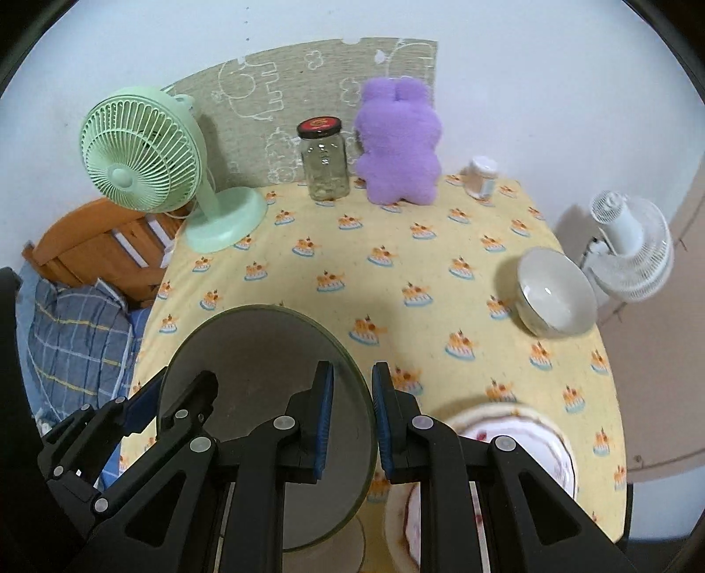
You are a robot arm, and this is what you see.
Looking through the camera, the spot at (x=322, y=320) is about 33.6 centimetres away.
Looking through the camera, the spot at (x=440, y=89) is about 34.6 centimetres away.
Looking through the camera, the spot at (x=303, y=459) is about 6.6 centimetres away.
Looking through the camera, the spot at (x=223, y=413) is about 14.1 centimetres away.
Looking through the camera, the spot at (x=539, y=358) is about 28.0 centimetres away.
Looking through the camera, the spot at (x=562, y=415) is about 23.6 centimetres away.
